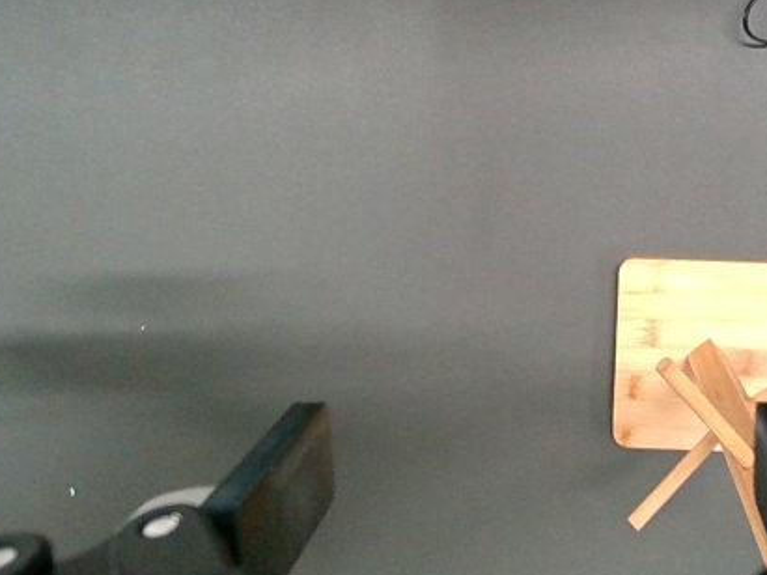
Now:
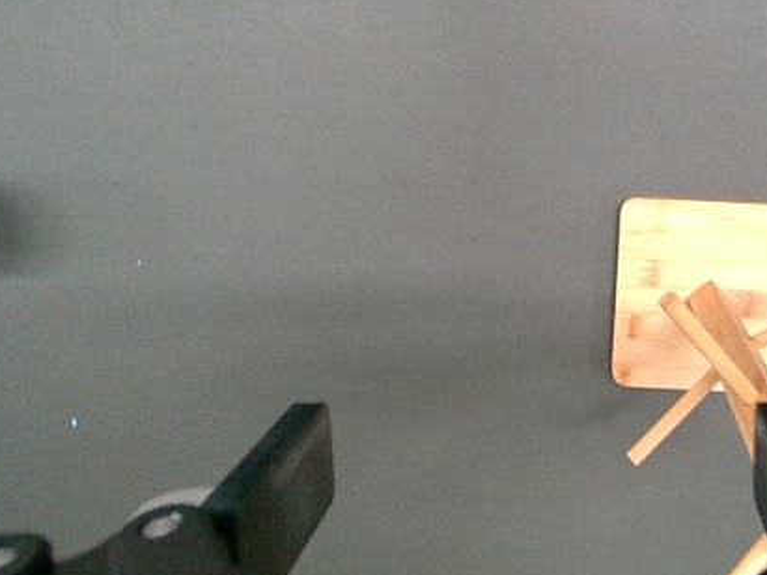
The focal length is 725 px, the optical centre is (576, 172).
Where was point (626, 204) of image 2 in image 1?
[624, 264]
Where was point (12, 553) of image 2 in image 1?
on the gripper
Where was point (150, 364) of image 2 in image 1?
[150, 430]
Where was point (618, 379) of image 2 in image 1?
[619, 440]
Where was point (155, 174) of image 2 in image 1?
[161, 239]
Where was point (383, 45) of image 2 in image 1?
[385, 112]
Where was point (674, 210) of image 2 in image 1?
[671, 269]
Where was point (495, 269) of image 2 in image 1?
[495, 331]
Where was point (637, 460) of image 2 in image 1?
[638, 524]
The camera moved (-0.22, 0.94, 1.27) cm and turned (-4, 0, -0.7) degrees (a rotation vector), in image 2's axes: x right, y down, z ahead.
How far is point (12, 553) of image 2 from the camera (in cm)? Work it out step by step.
Same point in image 1: it moves with the camera, so can't triangulate
Depth by eye ≈ 9.8 cm
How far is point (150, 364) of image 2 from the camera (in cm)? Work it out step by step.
Same point in image 1: (150, 430)
Lens distortion: small
Without the rotation = (150, 430) rotated by (4, 0, 0.7) degrees = (156, 369)
Disparity in x = 156 - 150 = 6 px, too small to triangulate
Depth by eye ≈ 62.8 cm
